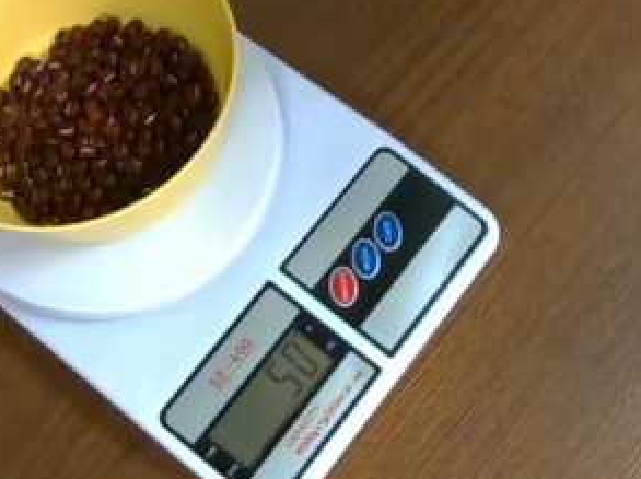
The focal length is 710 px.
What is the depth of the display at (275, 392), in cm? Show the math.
Actual size ~ 5.2 cm
Opposite edges: (228, 454), (314, 344)
Size in pixels = sqrt((314 - 228)**2 + (454 - 344)**2) = 140 px
Distance = focal length * actual size / size in pixels = 710 * 5.2 / 140 = 26.4 cm
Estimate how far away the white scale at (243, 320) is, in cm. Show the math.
Actual size ~ 15.1 cm
Opposite edges: (95, 386), (328, 94)
Size in pixels = sqrt((328 - 95)**2 + (386 - 94)**2) = 374 px
Distance = focal length * actual size / size in pixels = 710 * 15.1 / 374 = 28.7 cm
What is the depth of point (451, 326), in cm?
29.3
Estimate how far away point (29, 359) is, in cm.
29.7
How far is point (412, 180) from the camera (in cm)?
29.0
